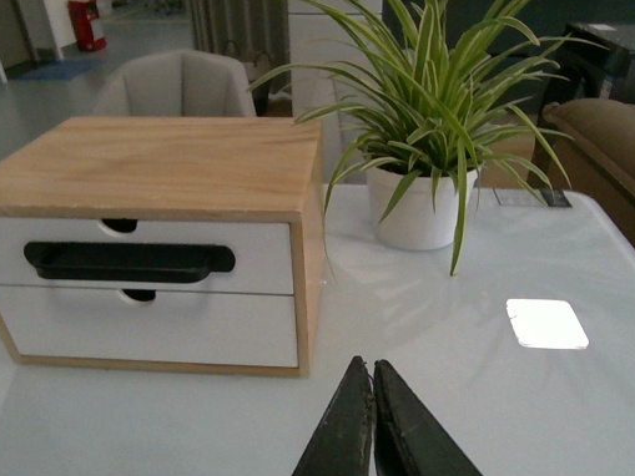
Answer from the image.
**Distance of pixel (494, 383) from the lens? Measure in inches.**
About 20.9 in.

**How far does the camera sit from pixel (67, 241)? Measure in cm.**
Roughly 46.1 cm from the viewpoint.

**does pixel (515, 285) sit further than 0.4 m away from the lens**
yes

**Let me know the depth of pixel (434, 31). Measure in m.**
I'd say 0.626 m.

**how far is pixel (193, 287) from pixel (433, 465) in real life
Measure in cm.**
Straight line: 43.3 cm.

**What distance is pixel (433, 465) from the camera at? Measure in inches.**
I'd say 2.7 in.

